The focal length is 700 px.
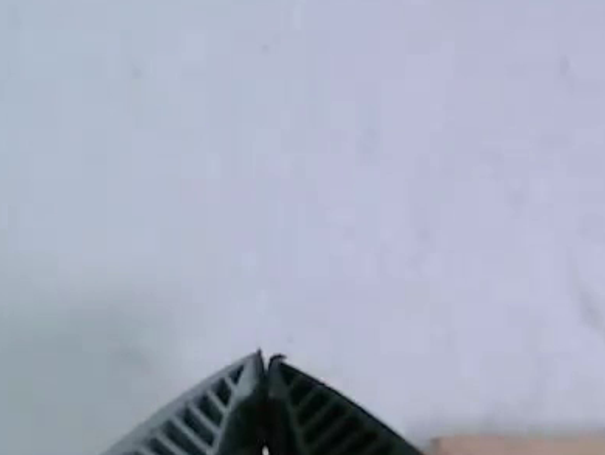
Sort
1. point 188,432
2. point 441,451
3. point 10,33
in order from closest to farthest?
point 188,432 < point 441,451 < point 10,33

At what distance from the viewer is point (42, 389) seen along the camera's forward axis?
0.164m

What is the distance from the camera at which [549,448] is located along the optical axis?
0.157m

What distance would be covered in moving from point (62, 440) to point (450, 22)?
15.2 centimetres

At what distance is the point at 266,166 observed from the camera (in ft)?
0.612

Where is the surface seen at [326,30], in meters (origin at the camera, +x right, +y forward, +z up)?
(0.007, 0.202, 0.056)

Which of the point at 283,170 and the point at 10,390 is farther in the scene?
the point at 283,170

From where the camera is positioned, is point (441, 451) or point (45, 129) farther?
point (45, 129)

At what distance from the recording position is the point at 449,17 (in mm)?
205

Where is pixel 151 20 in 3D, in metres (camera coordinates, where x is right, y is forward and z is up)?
(-0.043, 0.201, 0.058)

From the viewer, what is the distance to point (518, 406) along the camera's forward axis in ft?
0.545

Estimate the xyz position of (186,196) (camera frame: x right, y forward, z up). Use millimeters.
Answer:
(-30, 183, 8)

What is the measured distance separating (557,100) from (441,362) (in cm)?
8.2

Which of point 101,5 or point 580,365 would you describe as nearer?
point 580,365

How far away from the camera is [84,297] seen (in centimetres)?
17.3

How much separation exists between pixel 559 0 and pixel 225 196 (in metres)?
0.114

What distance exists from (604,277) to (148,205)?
118 millimetres

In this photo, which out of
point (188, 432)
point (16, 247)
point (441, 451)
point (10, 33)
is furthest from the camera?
point (10, 33)

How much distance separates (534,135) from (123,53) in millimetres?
115

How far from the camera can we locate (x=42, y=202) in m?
0.181

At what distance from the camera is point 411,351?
0.170m

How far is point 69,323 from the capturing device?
17.0cm

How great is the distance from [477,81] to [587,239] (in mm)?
53
